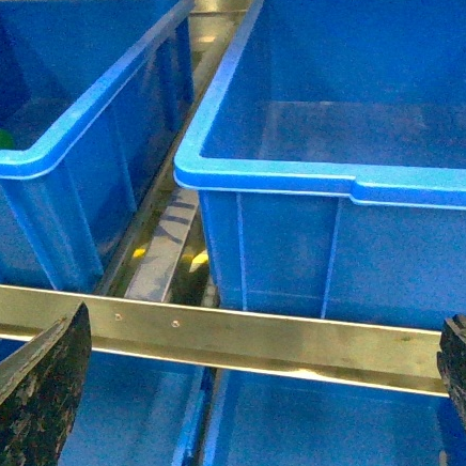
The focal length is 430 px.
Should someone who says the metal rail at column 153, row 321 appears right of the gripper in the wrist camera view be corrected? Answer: yes
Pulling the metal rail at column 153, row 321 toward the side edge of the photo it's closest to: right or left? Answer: left
